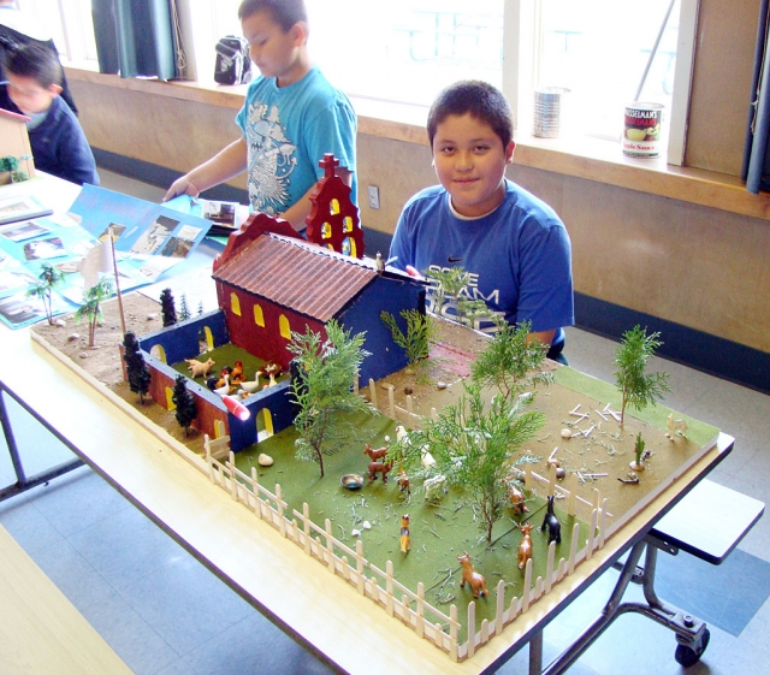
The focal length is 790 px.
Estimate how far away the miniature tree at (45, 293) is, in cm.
212.5
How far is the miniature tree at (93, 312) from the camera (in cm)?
198.5
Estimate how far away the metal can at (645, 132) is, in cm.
320.7
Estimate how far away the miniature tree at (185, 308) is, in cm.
200.0
